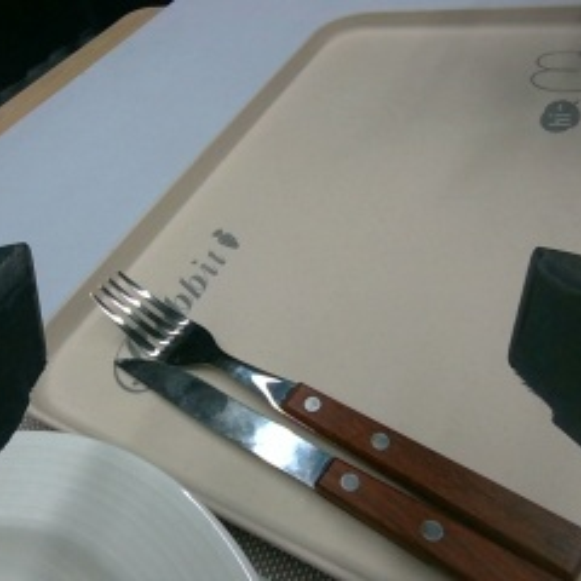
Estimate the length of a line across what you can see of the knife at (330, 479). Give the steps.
Physical size ≈ 1.2 cm
Edges: (322, 495), (340, 461)
Size in pixels = √((340 - 322)² + (495 - 461)²) = 38 px
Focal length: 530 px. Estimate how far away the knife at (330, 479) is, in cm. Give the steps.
Distance = focal length · physical size / size in pixels = 530 · 1.2 / 38 = 16.7 cm
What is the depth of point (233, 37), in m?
0.476
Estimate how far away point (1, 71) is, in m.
1.850
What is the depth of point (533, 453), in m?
0.169
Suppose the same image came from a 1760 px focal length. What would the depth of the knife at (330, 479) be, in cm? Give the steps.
Distance = focal length · physical size / size in pixels = 1760 · 1.2 / 38 = 55.6 cm
